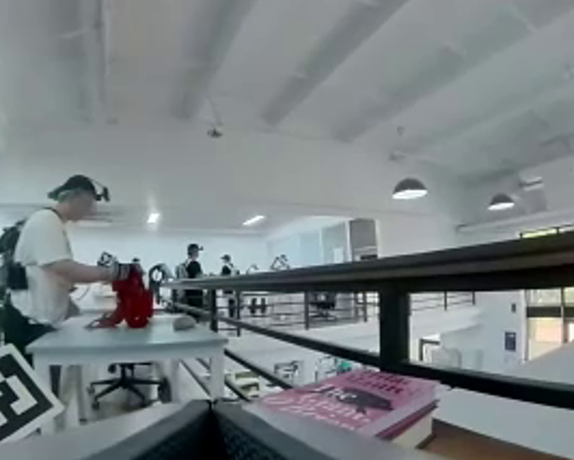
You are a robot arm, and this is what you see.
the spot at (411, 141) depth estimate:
19.5 ft
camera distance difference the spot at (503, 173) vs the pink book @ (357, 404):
19.9 ft
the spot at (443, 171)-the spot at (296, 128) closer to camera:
the spot at (296, 128)
